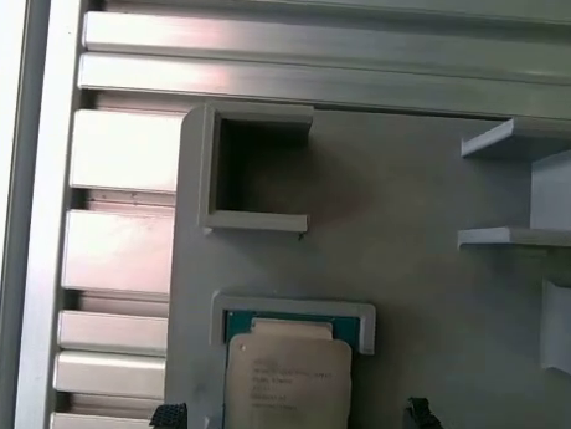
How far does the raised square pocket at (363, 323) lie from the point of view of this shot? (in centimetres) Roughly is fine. roughly 17 centimetres
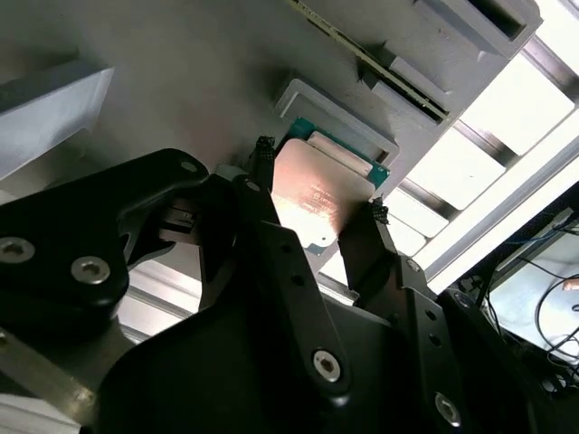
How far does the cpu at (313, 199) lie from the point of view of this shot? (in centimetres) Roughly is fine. roughly 15 centimetres
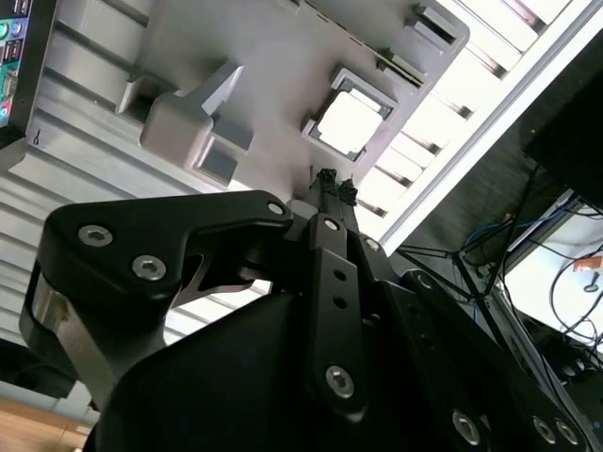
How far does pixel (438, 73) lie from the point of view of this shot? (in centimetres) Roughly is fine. roughly 30 centimetres
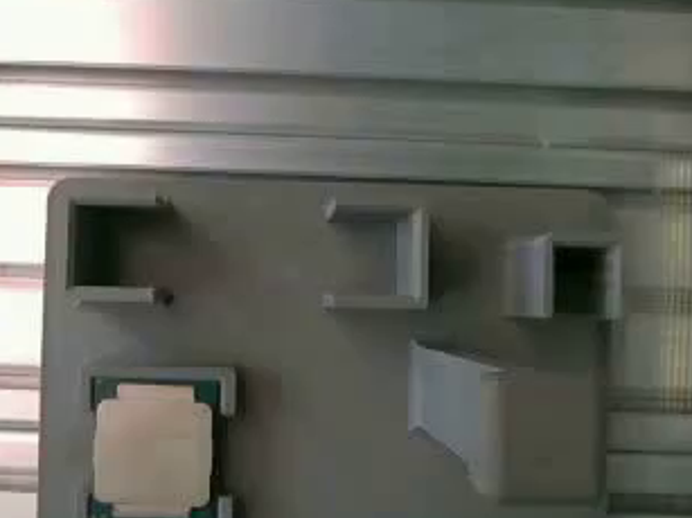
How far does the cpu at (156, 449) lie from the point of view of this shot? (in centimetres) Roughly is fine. roughly 32 centimetres
